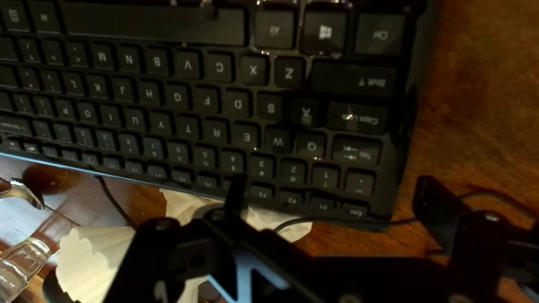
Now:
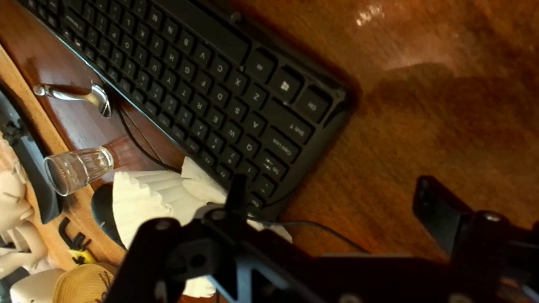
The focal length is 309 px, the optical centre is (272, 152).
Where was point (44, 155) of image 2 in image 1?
out of view
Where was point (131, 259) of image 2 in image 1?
on the gripper
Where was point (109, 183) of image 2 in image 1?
[58, 266]
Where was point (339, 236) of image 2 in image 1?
hidden
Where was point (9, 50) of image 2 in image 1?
out of view
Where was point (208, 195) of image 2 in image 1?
hidden
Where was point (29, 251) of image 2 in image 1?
out of view
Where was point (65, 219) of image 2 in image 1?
out of view
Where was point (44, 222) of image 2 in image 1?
out of view
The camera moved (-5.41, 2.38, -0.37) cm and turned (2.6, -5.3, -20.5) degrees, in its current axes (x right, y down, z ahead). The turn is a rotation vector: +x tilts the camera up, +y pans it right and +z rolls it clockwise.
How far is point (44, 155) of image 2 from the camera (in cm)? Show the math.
In image 1: out of view, so can't triangulate
Depth ≈ 47.6 cm
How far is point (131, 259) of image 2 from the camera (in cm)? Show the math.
In image 1: it moves with the camera, so can't triangulate
Depth ≈ 9.1 cm
